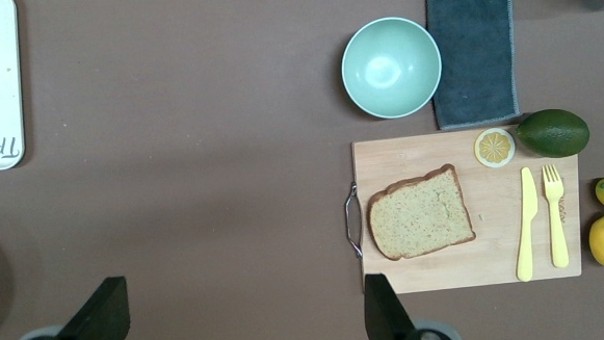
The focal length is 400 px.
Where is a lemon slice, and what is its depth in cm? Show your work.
Pixel: (494, 144)
Opposite edges: (474, 147), (515, 147)
Apparent size = 515 - 474 = 41 px
Real size ≈ 6.0 cm
Distance from the camera = focal length * real size / apparent size = 400 * 6.0 / 41 = 58.5 cm
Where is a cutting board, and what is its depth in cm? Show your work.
Pixel: (482, 262)
Opposite edges: (361, 217), (578, 199)
Apparent size = sqrt((578 - 361)^2 + (217 - 199)^2) = 218 px
Real size ≈ 32.6 cm
Distance from the camera = focal length * real size / apparent size = 400 * 32.6 / 218 = 59.8 cm
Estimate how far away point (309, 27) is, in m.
0.582
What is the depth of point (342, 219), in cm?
60.5
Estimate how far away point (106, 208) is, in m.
0.603
